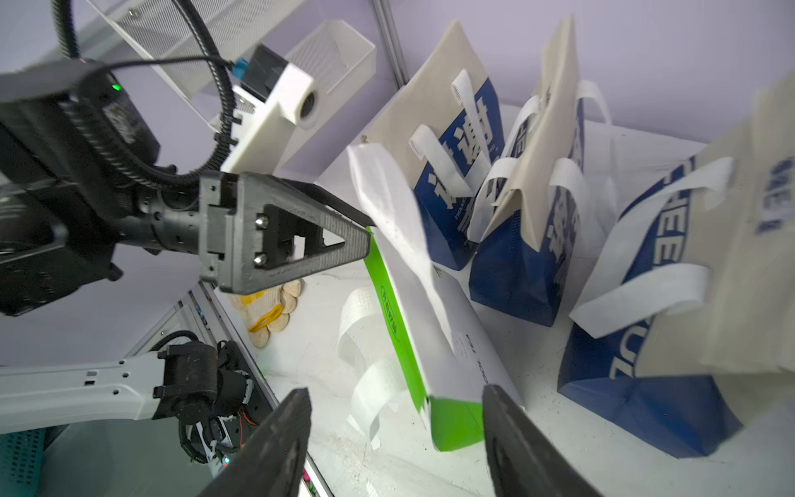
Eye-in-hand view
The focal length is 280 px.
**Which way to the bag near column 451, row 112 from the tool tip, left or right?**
right

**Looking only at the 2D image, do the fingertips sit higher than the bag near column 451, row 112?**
Nope

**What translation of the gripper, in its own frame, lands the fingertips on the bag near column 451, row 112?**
Right 71 millimeters / up 68 millimeters / forward 321 millimeters

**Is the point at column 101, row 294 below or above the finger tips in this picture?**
Above

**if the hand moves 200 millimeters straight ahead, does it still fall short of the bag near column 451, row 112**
Yep

